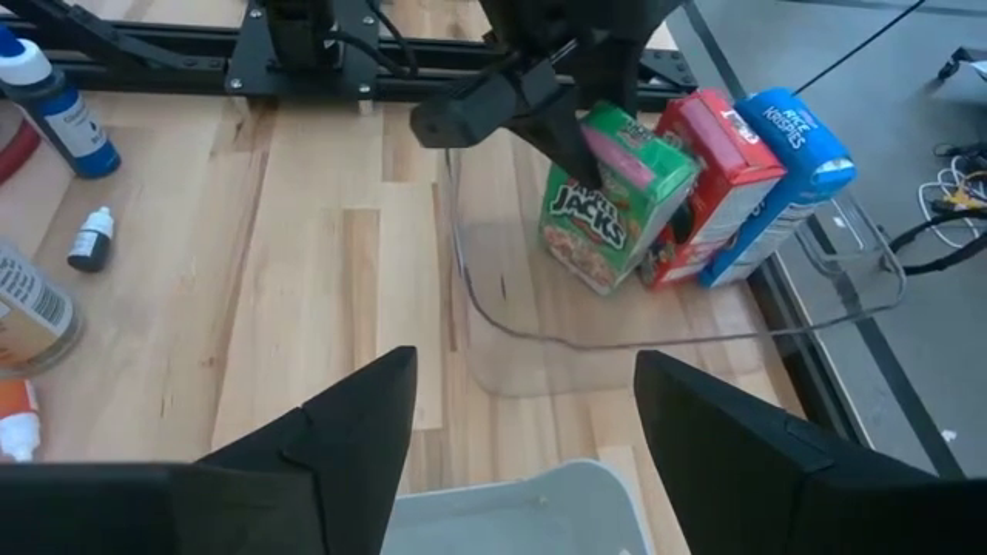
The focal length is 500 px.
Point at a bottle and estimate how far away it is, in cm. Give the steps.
Position in the image: (36, 85)
Endpoints: (32, 120), (70, 86)
Apparent size = sqrt((70 - 32)**2 + (120 - 86)**2) = 51 px
True size ~ 3.3 cm
Distance from the camera = focal length * true size / apparent size = 500 * 3.3 / 51 = 32.4 cm
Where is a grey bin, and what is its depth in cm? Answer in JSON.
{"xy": [563, 511], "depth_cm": 27.0}
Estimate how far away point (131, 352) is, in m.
0.311
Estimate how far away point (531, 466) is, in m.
0.304
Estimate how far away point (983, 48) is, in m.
2.389
